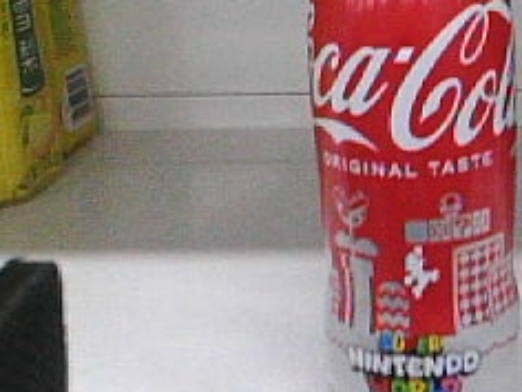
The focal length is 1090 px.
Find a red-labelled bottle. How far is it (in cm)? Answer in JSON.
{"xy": [410, 16], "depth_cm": 25.1}
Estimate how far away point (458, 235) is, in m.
0.262
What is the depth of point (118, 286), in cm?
39.5
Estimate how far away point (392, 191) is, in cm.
25.9
